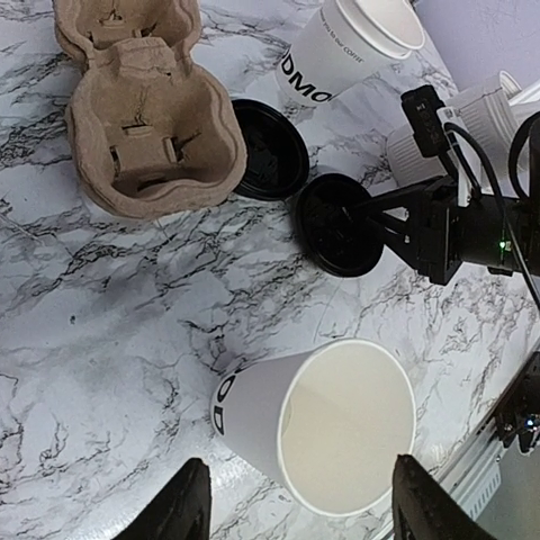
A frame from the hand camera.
Looking from the bottom of the picture upward, is the black lid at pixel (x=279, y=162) seen later than the cup?

Yes

Towing the cup and the black lid away from the lens together, is the black lid the trailing one?

No

